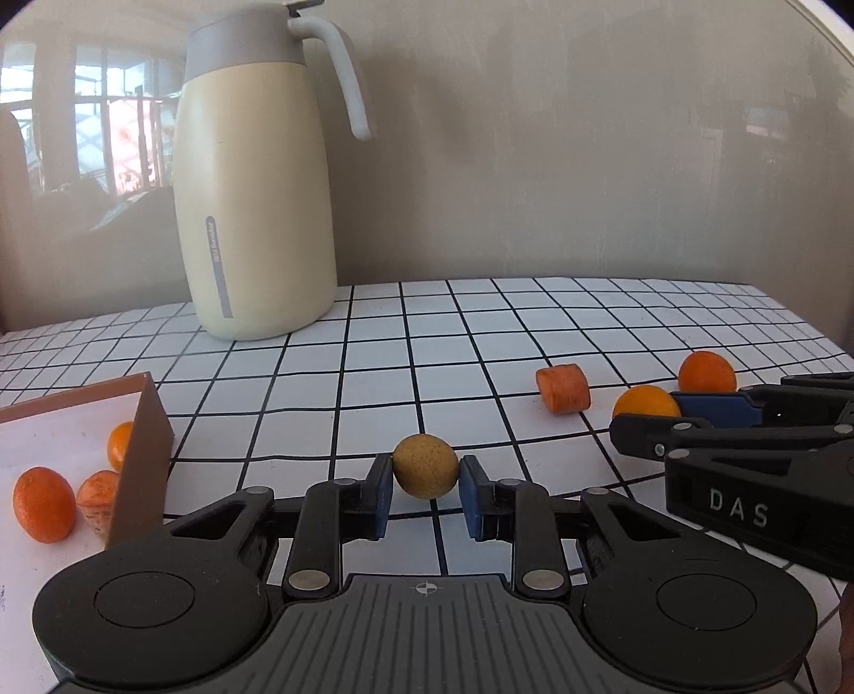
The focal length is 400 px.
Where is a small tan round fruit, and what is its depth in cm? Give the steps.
Pixel: (425, 466)
Edges: (425, 434), (425, 499)
Span in pixels = 499 - 434 = 65 px
True span ~ 2.5 cm
Depth = focal length * true span / span in pixels = 400 * 2.5 / 65 = 15.4 cm
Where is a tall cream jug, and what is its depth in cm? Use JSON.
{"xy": [250, 179], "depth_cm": 24.1}
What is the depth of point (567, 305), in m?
0.357
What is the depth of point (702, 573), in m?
0.053
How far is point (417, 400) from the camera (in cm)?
24.1
